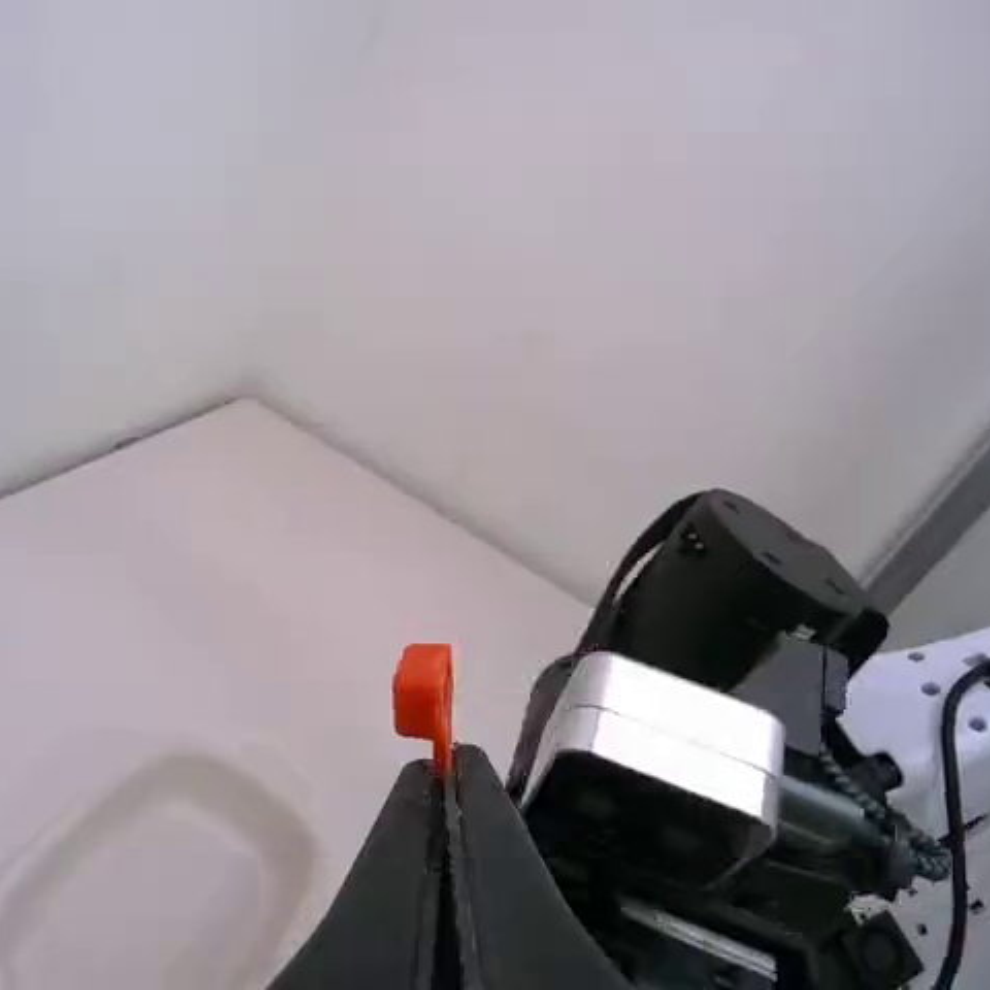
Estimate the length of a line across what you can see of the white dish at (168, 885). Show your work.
Actual size ≈ 17.2 cm
Edge pixels: (7, 870), (310, 870)
Size in the image = 310 - 7 = 303 px
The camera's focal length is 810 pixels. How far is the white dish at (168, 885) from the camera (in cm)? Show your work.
Distance = focal length * actual size / size in the image = 810 * 17.2 / 303 = 46.0 cm
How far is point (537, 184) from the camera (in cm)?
89.2
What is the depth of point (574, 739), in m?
0.147
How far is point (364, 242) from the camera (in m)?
0.973
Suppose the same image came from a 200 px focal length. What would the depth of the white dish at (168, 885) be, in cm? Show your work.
Distance = focal length * actual size / size in the image = 200 * 17.2 / 303 = 11.4 cm
